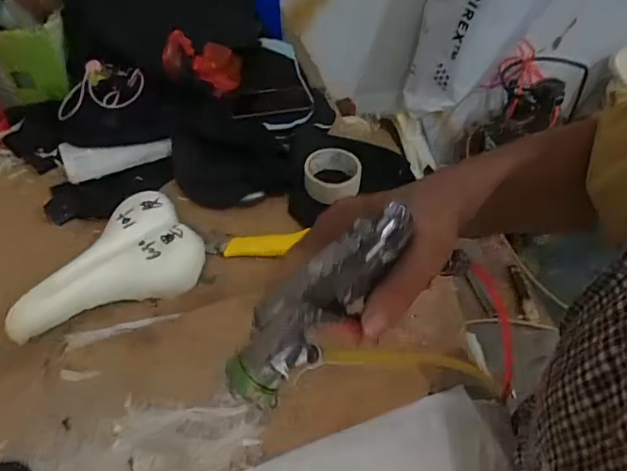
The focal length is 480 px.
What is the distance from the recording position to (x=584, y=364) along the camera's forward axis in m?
0.280

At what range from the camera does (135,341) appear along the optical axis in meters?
0.631

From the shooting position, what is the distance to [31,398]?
0.569 metres

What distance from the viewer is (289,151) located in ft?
2.775

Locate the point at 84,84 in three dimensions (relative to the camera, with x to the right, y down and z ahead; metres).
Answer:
(-0.393, -0.258, 0.832)

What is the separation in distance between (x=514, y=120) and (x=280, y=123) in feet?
3.234

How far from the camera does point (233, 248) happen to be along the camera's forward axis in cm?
71.0

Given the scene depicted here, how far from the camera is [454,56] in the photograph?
1.218 metres

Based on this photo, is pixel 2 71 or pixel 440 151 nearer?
pixel 2 71

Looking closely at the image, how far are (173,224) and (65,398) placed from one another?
24.9 centimetres

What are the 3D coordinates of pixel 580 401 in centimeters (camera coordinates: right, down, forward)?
(15.5, 9.6, 28.2)

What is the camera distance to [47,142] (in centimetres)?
84.4

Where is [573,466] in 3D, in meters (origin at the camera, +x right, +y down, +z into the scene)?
(0.150, 0.134, 0.280)

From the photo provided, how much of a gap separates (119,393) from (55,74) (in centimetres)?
58.6

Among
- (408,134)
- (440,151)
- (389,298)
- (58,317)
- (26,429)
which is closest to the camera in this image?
(389,298)

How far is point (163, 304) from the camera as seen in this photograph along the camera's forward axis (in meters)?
0.665

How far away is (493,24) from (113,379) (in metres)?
1.112

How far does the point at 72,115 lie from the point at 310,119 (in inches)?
16.40

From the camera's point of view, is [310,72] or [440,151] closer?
[310,72]

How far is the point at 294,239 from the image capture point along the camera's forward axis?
0.720 metres

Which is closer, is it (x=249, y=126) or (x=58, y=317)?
(x=58, y=317)

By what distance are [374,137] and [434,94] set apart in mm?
519

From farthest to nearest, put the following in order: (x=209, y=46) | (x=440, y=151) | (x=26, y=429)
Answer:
(x=440, y=151) → (x=209, y=46) → (x=26, y=429)
